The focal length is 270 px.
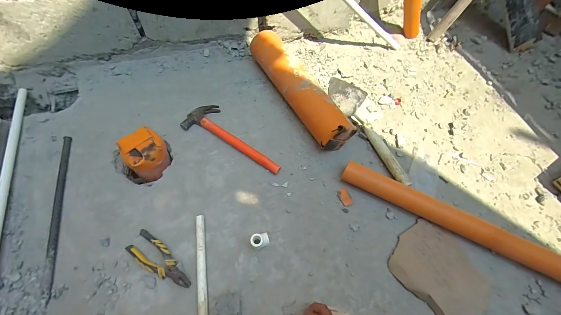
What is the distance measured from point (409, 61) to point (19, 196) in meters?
1.235

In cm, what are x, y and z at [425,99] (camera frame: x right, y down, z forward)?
(47.2, -18.7, 86.4)

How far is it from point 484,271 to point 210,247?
656mm

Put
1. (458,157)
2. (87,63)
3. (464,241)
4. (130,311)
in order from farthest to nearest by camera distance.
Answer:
1. (87,63)
2. (458,157)
3. (464,241)
4. (130,311)

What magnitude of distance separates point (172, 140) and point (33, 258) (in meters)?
0.417

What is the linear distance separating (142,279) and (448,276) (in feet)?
2.304

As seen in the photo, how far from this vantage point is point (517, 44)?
37.37 inches

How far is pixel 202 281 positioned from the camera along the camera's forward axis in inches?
23.47

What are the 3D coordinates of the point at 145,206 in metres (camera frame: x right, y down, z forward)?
(-0.347, 0.125, 0.683)

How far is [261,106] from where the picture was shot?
844 mm

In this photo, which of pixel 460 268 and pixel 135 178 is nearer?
pixel 460 268

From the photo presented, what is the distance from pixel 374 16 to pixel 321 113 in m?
0.576

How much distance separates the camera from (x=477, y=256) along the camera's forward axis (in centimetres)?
64.1

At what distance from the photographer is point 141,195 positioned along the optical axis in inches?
27.45

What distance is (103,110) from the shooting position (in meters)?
0.808

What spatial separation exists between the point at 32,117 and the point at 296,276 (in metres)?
0.871

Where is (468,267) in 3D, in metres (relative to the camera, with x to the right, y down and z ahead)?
(0.445, 0.260, 0.628)

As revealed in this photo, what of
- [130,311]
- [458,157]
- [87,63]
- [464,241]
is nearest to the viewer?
[130,311]

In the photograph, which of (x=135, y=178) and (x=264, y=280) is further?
(x=135, y=178)

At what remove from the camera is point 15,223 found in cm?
64.3

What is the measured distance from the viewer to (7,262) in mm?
602

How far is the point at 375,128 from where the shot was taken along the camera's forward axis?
0.801 metres
